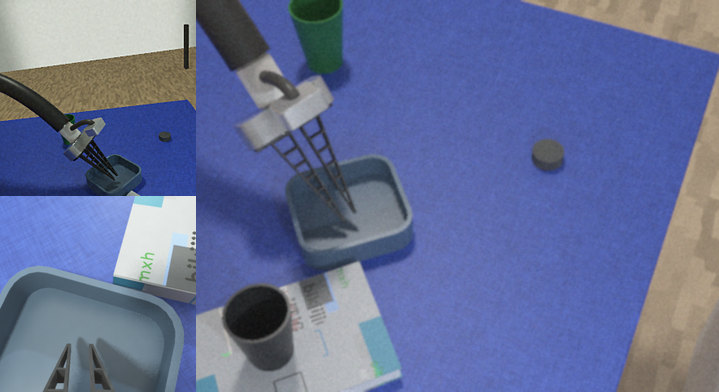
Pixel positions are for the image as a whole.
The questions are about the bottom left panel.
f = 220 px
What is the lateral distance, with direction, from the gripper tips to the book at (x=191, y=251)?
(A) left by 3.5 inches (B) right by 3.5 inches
B
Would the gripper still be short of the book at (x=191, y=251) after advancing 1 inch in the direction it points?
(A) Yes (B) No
A
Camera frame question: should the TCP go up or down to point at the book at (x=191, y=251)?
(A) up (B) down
A
